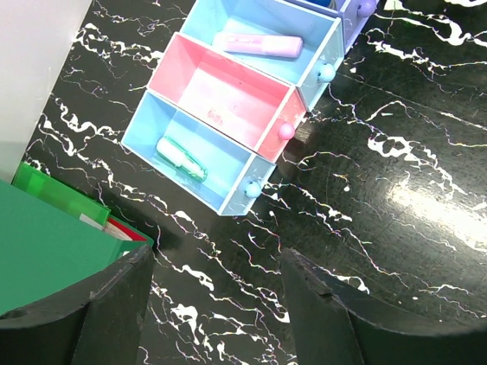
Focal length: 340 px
Relative to the end effector, the pink bin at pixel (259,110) falls on the right.
The side-to-side move that centers the gripper on the pink marker is 7.4 cm to the right.
In the gripper's forward direction, the gap from the tips to the pink marker measures 32.1 cm.
